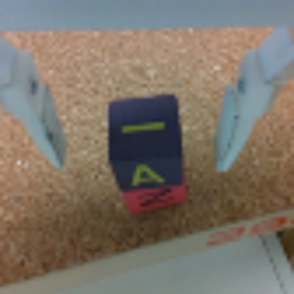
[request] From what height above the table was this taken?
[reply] It's 8.5 inches up.
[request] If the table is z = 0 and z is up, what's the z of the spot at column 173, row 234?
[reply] It's 0.0 inches up.
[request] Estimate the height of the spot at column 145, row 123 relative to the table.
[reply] Its height is 2.8 inches.
